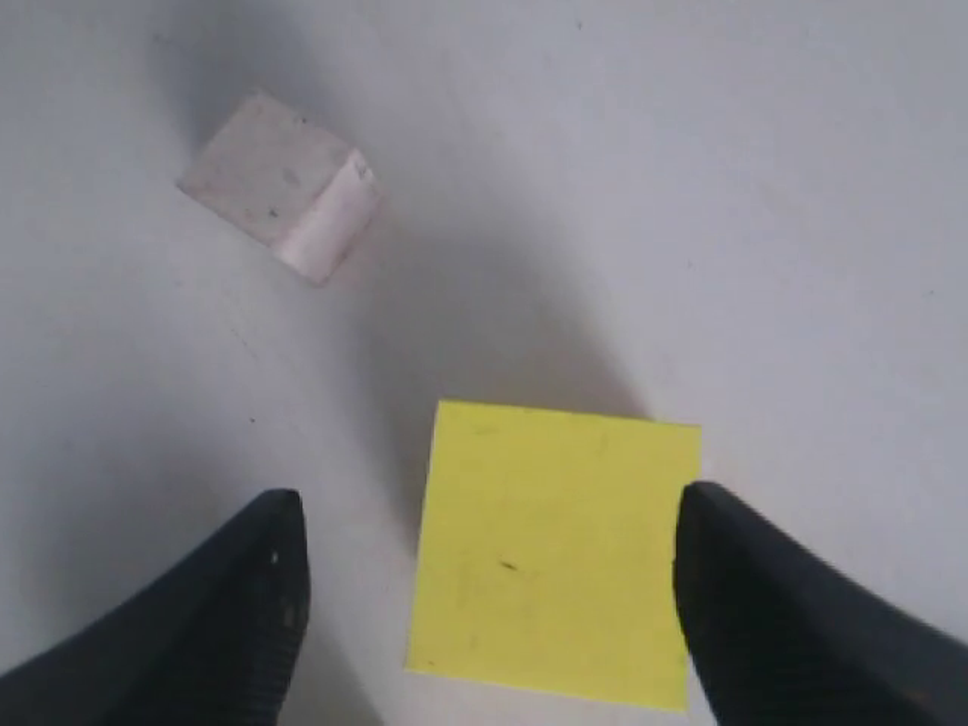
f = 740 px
<question>wrist view, fingers at the yellow cube located at (x=554, y=551), up or down?</question>
<answer>down</answer>
<question>If we only count the gripper's forward direction, how far is the yellow cube located at (x=554, y=551) from the fingertips? (Unit: centimeters) A rough figure will do.</question>
<answer>4 cm</answer>
<question>What horizontal-and-vertical displacement aligns the gripper with the whitish cube located at (x=280, y=183)? (Unit: centimeters) A rough figure will do.</question>
<answer>left 6 cm / up 4 cm</answer>
<question>Going 30 cm along the direction the fingers point: short of the whitish cube located at (x=280, y=183) still? Answer yes or no.</question>
<answer>no</answer>
<question>The yellow cube located at (x=554, y=551), relative to the gripper: left side or right side?</question>
<answer>right</answer>
